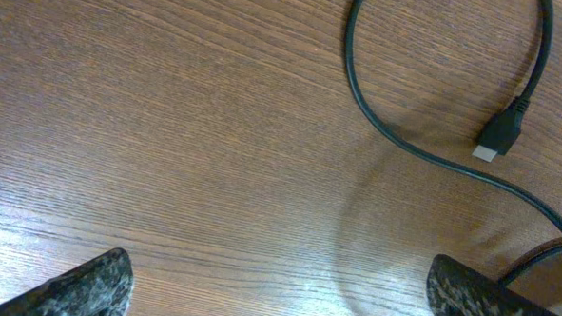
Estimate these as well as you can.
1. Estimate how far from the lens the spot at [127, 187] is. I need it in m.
It's 0.217 m away.
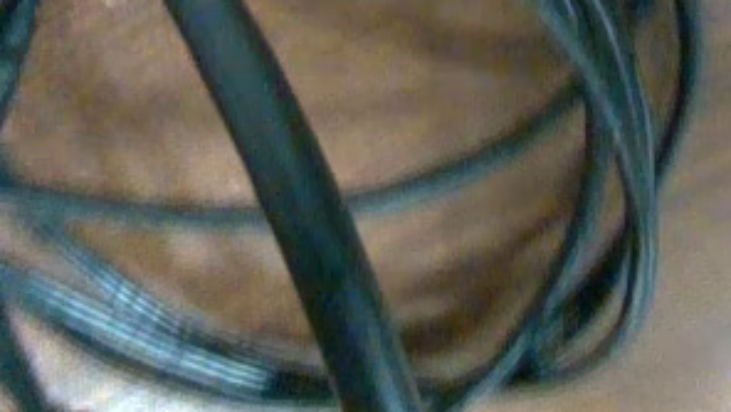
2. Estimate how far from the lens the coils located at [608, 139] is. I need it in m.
It's 0.179 m away.
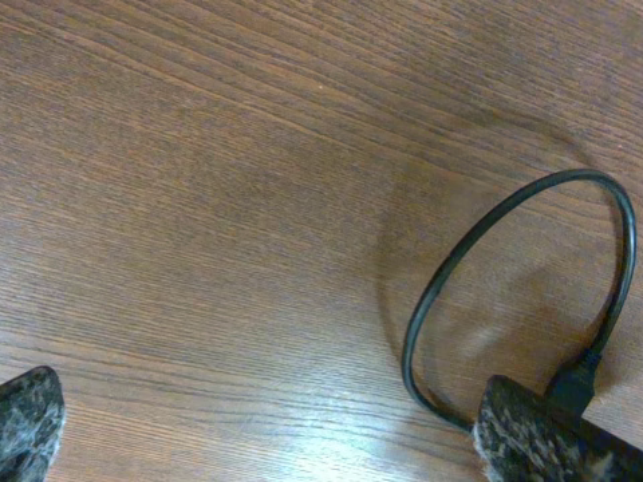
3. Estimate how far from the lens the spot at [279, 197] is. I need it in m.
It's 0.215 m away.
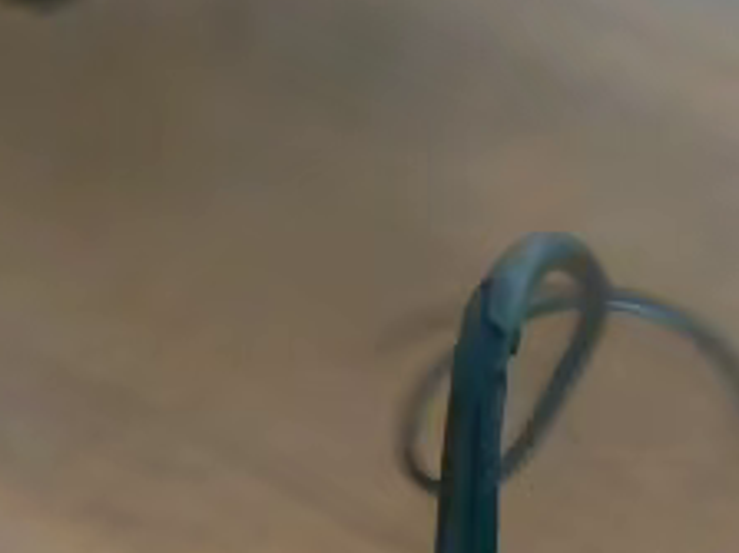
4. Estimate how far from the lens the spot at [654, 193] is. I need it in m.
It's 0.465 m away.
